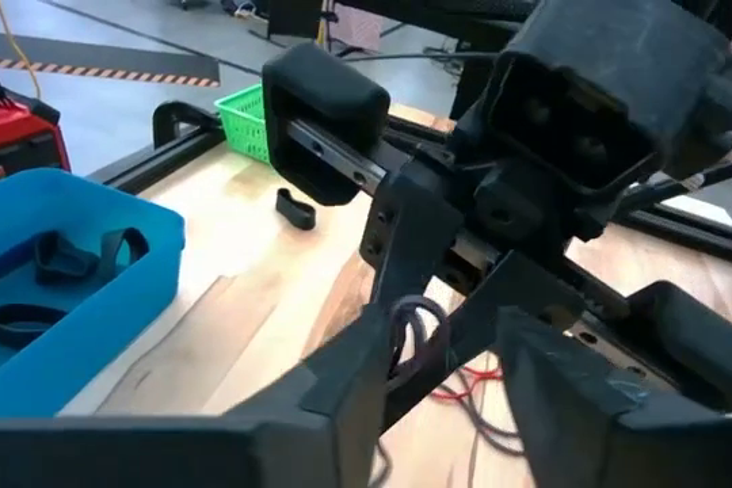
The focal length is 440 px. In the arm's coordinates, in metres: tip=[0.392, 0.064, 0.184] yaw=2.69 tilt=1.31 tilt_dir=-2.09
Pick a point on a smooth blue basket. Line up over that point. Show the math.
Smooth blue basket: at (25, 381)
Going straight down, the gripper lands at: (419, 387)
Error right in the image: about -0.170 m
Error up in the image: about 0.060 m
Image right, in the arm's axes = (cos(yaw), sin(yaw)) = (cos(2.69), sin(2.69)) = (-0.900, 0.436)
Image up, in the arm's axes = (-sin(yaw), cos(yaw)) = (-0.436, -0.900)
Move = error right * image right + error up * image up = -0.170 * (-0.900, 0.436) + 0.060 * (-0.436, -0.900) = (0.127, -0.128) m
New position = tip + move = (0.392, 0.064) + (0.127, -0.128) = (0.519, -0.064) m
Distance to move = sqrt(0.127^2 + (-0.128)^2) = 0.180 m
Lined up to begin with (within 0.02 m)? 0.180 >= 0.02, so no
